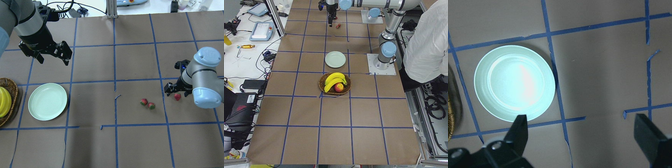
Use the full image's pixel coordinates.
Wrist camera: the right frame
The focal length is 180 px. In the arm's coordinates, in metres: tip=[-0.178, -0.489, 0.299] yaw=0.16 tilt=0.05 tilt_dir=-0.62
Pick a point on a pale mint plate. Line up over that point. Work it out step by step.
Pale mint plate: pixel (515, 83)
Spot straight below the gripper: (570, 62)
Error right in the picture ≈ -0.142 m
Error up in the picture ≈ -0.049 m
Picture right, in the arm's axes = (cos(yaw), sin(yaw)) = (cos(0.16), sin(0.16)) = (0.987, 0.159)
Picture up, in the arm's axes = (-sin(yaw), cos(yaw)) = (-0.159, 0.987)
Move = error right * picture right + error up * picture up = -0.142 * (0.987, 0.159) + (-0.049) * (-0.159, 0.987) = (-0.132, -0.071) m
New position = tip + move = (-0.178, -0.489) + (-0.132, -0.071) = (-0.310, -0.560) m
Distance to move = sqrt((-0.132)^2 + (-0.071)^2) = 0.150 m
Lined up already (within 0.02 m)? 0.150 >= 0.02, so no
